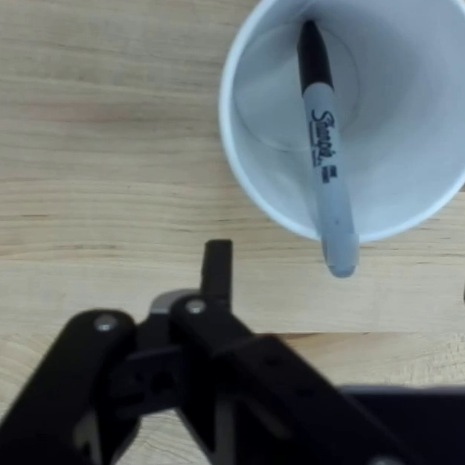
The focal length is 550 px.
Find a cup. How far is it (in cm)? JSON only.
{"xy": [421, 100], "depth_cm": 21.0}
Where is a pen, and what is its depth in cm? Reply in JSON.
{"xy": [326, 149], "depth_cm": 19.0}
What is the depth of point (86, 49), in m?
0.25
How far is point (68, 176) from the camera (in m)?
0.27
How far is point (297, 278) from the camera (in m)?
0.30
